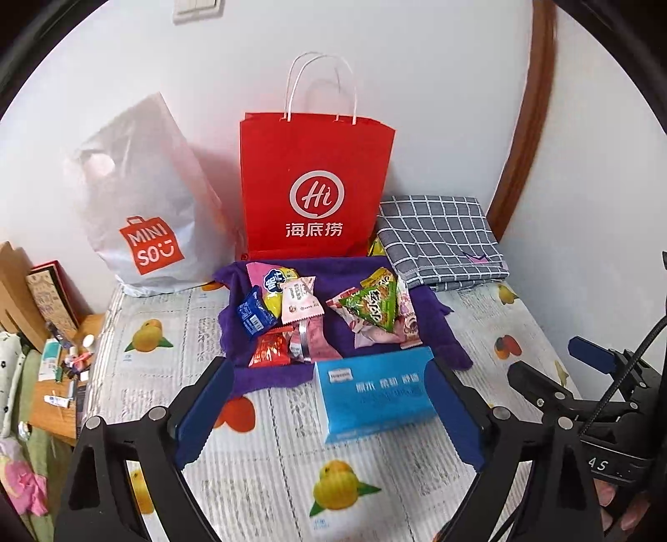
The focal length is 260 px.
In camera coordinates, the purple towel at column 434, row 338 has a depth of 37 cm.
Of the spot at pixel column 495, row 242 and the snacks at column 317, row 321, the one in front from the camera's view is the snacks at column 317, row 321.
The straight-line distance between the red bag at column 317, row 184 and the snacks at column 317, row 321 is 20 cm.
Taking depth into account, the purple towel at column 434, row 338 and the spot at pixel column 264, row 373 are 26 cm apart.
